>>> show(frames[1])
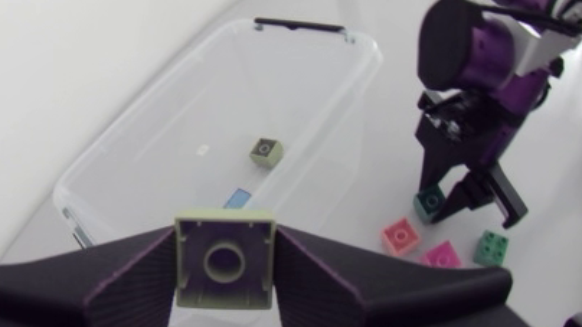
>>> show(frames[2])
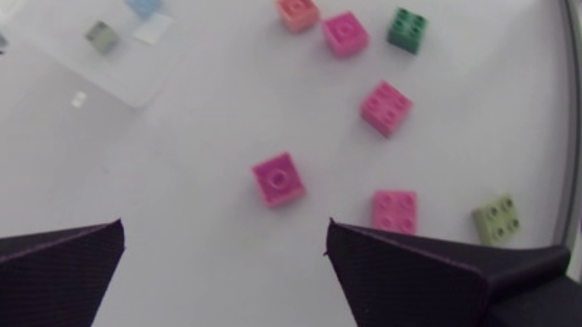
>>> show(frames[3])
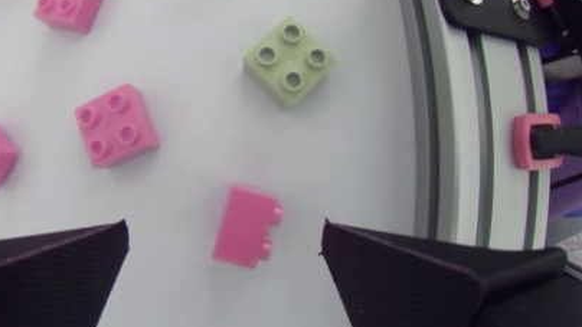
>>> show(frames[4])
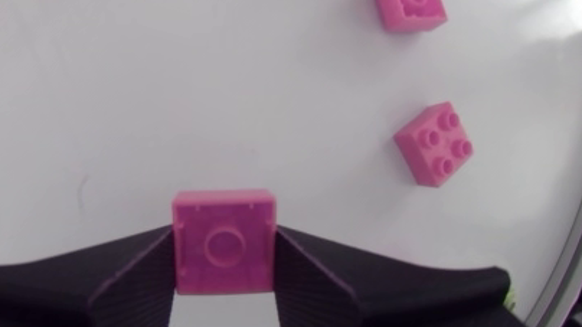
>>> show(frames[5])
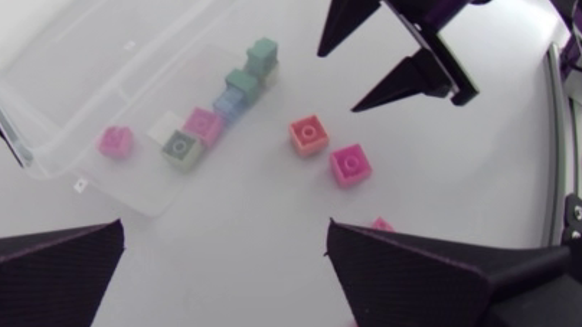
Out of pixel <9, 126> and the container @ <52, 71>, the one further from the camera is the container @ <52, 71>.
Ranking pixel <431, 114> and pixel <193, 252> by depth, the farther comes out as pixel <431, 114>.
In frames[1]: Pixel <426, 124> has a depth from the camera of 11.9 inches.
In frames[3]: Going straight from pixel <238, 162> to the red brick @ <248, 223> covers 1.6 inches.
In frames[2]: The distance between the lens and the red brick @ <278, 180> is 9.5 inches.
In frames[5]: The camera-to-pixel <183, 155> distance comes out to 12.5 inches.
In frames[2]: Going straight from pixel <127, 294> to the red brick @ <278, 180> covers 6.6 inches.
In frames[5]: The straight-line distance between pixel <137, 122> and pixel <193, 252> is 7.0 inches.
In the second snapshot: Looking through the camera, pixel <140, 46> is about 12.6 inches away.
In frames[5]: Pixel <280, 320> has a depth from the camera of 10.4 inches.
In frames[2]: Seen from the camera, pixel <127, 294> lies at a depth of 9.7 inches.
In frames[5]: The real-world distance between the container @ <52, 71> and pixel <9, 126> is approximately 5.3 inches.
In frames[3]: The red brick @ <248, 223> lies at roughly 5.1 inches from the camera.
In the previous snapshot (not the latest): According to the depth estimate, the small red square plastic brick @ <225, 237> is 3.7 inches from the camera.
